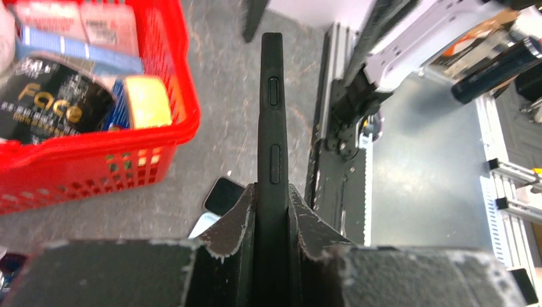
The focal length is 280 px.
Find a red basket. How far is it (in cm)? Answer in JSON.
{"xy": [36, 181], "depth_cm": 28.2}
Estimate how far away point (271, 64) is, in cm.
14.3
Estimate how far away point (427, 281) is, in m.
0.032
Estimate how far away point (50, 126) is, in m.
0.280
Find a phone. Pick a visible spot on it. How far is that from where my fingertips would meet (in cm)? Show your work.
Where the fingertips would meet: pixel (272, 188), depth ≈ 14.9 cm
Phone: pixel (222, 197), depth ≈ 47.5 cm
Forward = object depth - fingertip depth = 47.5 - 14.9 = 32.6 cm
Right of the fingertips ≈ -8.9 cm
Down from the fingertips ≈ 5.7 cm
Total distance = √(forward² + right² + down²) = √(32.6² + (-8.9)² + 5.7²) = 34.3 cm
